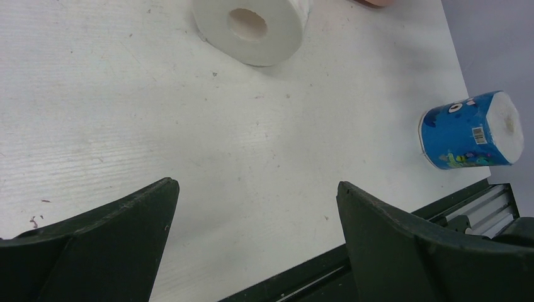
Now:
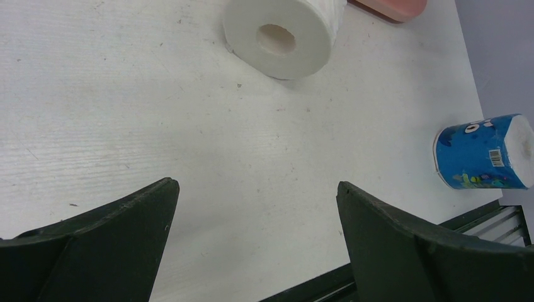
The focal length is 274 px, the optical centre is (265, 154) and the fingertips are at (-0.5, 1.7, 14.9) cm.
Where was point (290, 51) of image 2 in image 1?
[263, 36]
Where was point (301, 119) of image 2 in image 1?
[280, 105]
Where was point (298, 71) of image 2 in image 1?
[274, 56]
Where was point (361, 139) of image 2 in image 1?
[344, 124]
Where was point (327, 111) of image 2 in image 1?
[308, 96]
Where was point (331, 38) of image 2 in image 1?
[302, 20]
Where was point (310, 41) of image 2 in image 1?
[281, 24]
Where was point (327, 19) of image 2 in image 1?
[295, 0]
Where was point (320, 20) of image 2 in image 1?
[287, 2]
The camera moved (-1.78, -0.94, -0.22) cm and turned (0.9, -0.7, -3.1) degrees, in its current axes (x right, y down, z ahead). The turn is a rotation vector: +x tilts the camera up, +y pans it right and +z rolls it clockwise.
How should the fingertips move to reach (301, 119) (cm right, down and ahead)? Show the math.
In image 1: (280, 105)
Lens distortion: small
Without the rotation = (280, 105) rotated by (-0.9, 0.7, 3.1) degrees = (286, 110)
Parallax in x = 286 - 301 = -15 px
Pixels from centre = 286 - 265 = 21 px
Depth = (focal length * move right - pixels from centre * move ahead) / parallax = (274 * (-1.78) - 21 * (-0.22)) / (-15) = (-487.72 - (-4.62)) / (-15) = -483.1 / (-15) = 32.2 cm
Right of the camera = (x - centre x) * depth / focal length = (301 - 265) * 32.2 / 274 = 4.2 cm
Down from the camera = (y - centre y) * depth / focal length = (119 - 154) * 32.2 / 274 = -4.1 cm
From the fingertips = (right, down, depth) - fingertips = (4.2, -4.1, 32.2) - (-0.5, 1.7, 14.9) = (4.7, -5.8, 17.3) cm
Would the fingertips close on that exact spot? no
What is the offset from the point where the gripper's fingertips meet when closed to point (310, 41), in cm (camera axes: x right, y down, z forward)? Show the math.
In image 1: (281, 24)
Lens distortion: small
Without the rotation = (281, 24) rotated by (-0.9, 0.7, 3.1) degrees = (291, 30)
Parallax in x = 291 - 310 = -19 px
Pixels from centre = 291 - 265 = 26 px
Depth = (focal length * move right - pixels from centre * move ahead) / parallax = (274 * (-1.78) - 26 * (-0.22)) / (-19) = (-487.72 - (-5.72)) / (-19) = -482 / (-19) = 25.4 cm
Right of the camera = (x - centre x) * depth / focal length = (310 - 265) * 25.4 / 274 = 4.2 cm
Down from the camera = (y - centre y) * depth / focal length = (41 - 154) * 25.4 / 274 = -10.5 cm
From the fingertips = (right, down, depth) - fingertips = (4.2, -10.5, 25.4) - (-0.5, 1.7, 14.9) = (4.7, -12.2, 10.5) cm
Would the fingertips close on that exact spot? no
